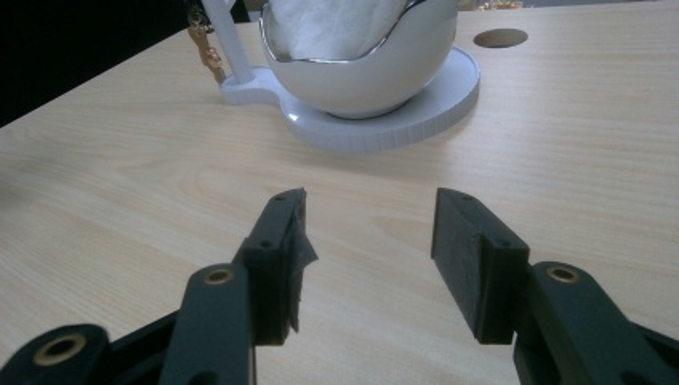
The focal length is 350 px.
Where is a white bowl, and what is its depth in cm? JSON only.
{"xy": [361, 87], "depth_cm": 21.1}
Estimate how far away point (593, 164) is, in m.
0.193
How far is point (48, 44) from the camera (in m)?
0.618
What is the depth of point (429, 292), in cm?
16.2
